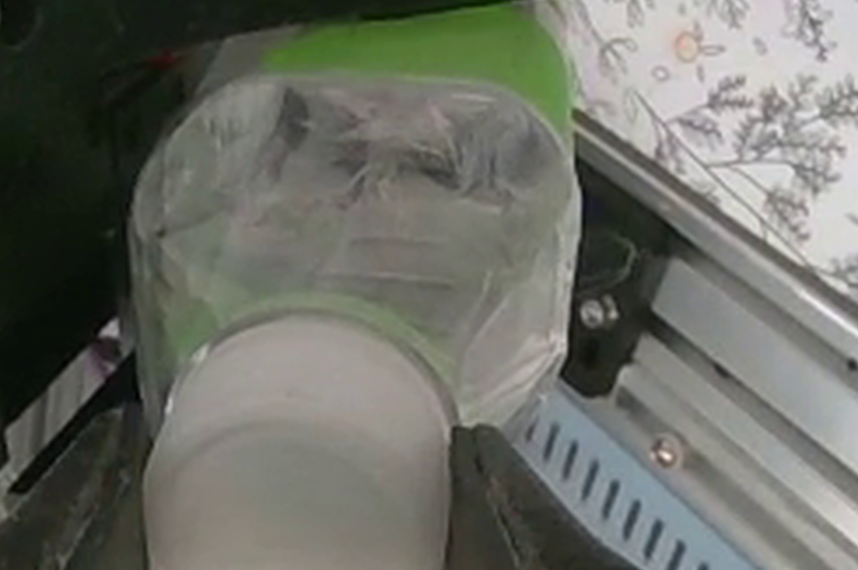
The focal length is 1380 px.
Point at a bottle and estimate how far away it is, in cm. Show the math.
Pixel: (358, 218)
Endpoints: (136, 344), (567, 322)
Span in pixels = sqrt((567 - 136)^2 + (344 - 322)^2) = 432 px
Physical span ≈ 5.8 cm
Distance = focal length * physical span / span in pixels = 1380 * 5.8 / 432 = 18.5 cm
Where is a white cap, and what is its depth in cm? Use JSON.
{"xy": [295, 484], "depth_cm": 13.9}
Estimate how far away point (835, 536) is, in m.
0.40
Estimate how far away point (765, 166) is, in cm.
40.6
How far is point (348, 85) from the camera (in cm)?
17.8
